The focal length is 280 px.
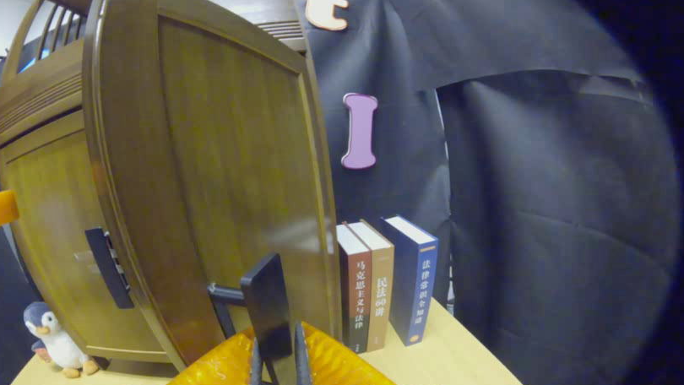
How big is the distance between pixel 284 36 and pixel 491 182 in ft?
2.297

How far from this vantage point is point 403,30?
0.982m

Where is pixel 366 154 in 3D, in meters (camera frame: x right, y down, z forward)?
(0.099, -0.163, 1.035)

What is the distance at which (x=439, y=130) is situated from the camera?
41.58 inches

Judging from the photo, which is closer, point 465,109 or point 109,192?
point 109,192

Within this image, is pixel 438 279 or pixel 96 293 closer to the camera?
pixel 96 293

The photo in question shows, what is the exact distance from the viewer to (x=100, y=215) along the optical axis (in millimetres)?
260

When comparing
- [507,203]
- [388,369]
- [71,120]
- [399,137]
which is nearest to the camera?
[71,120]

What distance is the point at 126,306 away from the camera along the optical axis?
260 mm

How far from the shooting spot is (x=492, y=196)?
2.431 ft

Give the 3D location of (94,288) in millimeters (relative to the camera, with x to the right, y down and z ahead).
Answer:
(-387, 168, 270)

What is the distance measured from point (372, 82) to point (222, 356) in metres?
1.084

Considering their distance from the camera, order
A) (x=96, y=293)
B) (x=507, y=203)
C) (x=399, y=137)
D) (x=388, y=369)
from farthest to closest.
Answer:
(x=399, y=137) > (x=507, y=203) > (x=388, y=369) > (x=96, y=293)

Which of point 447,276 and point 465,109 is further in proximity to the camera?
point 447,276

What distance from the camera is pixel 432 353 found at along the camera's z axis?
481 mm

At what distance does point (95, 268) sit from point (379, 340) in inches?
23.17

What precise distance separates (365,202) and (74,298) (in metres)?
0.998

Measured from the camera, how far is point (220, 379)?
69 mm

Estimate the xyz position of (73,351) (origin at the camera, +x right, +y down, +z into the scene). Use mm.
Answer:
(-560, 389, 261)

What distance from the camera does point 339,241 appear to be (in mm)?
496

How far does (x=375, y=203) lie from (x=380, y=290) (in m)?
0.641

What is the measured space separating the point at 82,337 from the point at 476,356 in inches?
32.65

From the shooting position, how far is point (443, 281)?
1.184 meters
